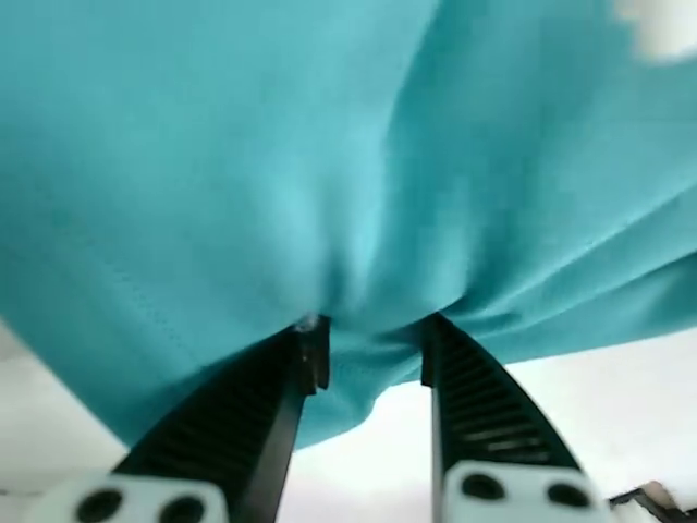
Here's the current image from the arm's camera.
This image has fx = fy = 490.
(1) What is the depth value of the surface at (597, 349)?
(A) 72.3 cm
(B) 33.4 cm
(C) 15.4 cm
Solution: (C)
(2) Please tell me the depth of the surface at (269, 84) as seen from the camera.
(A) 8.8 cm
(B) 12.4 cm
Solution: (A)
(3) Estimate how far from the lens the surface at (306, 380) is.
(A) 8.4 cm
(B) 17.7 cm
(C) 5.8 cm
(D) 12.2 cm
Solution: (D)
